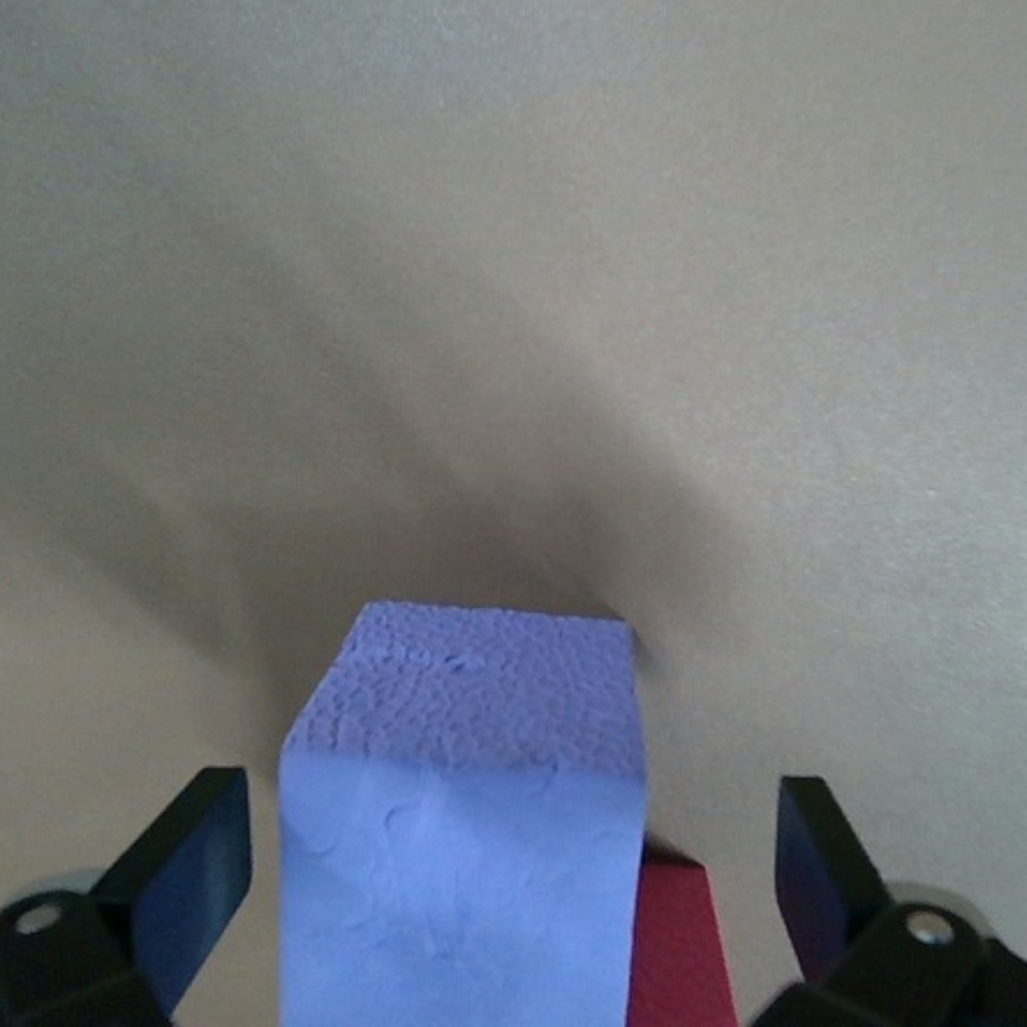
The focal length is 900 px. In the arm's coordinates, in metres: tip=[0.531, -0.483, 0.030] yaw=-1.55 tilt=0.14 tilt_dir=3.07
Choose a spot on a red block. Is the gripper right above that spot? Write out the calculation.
Red block: pixel (683, 949)
Going straight down, the gripper lands at: (515, 820)
Error right in the image ≈ 0.032 m
Error up in the image ≈ -0.036 m
Image right, in the arm's axes = (cos(yaw), sin(yaw)) = (cos(-1.55), sin(-1.55)) = (0.021, -1.000)
Image up, in the arm's axes = (-sin(yaw), cos(yaw)) = (1.000, 0.021)
Move = error right · image right + error up · image up = 0.032 · (0.021, -1.000) + (-0.036) · (1.000, 0.021) = (-0.035, -0.033) m
Goal = tip + move = (0.531, -0.483) + (-0.035, -0.033) = (0.496, -0.516) m
Length of the move = √((-0.035)² + (-0.033)²) = 0.048 m
Lined up (within 0.02 m)? 0.048 ≥ 0.02, so no
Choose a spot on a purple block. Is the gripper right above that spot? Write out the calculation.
Purple block: pixel (475, 822)
Going straight down, the gripper lands at: (515, 820)
Error right in the image ≈ -0.004 m
Error up in the image ≈ 0.016 m
Image right, in the arm's axes = (cos(yaw), sin(yaw)) = (cos(-1.55), sin(-1.55)) = (0.021, -1.000)
Image up, in the arm's axes = (-sin(yaw), cos(yaw)) = (1.000, 0.021)
Move = error right · image right + error up · image up = -0.004 · (0.021, -1.000) + 0.016 · (1.000, 0.021) = (0.016, 0.004) m
Goal = tip + move = (0.531, -0.483) + (0.016, 0.004) = (0.547, -0.479) m
Length of the move = √(0.016² + 0.004²) = 0.016 m
Lined up (within 0.02 m)? 0.016 < 0.02, so yes
